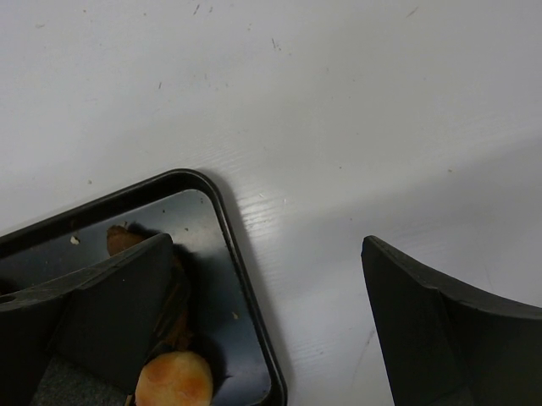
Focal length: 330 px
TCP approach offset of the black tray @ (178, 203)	12 cm
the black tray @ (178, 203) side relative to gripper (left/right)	left
